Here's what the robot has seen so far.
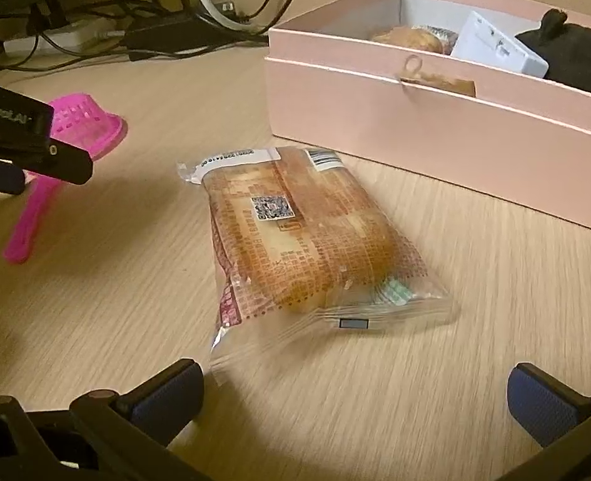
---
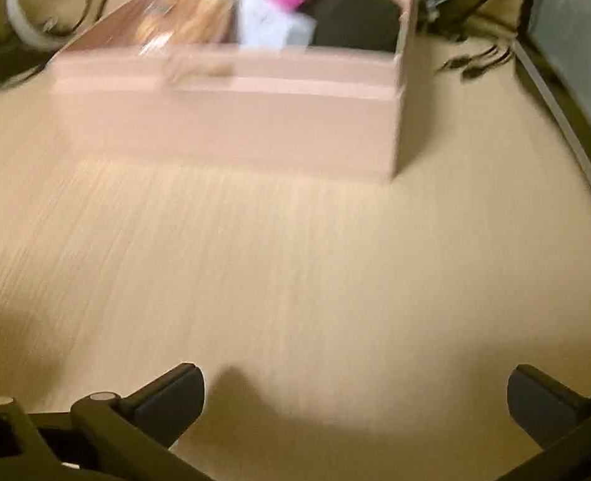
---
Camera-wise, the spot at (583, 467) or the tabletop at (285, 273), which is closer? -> spot at (583, 467)
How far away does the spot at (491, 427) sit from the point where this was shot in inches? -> 5.5
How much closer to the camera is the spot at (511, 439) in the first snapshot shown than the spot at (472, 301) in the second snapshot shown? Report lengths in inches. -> 2.1
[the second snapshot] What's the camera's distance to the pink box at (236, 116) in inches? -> 8.5
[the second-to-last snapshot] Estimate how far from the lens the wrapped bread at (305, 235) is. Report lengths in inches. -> 6.1
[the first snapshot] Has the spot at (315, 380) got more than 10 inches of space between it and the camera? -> no
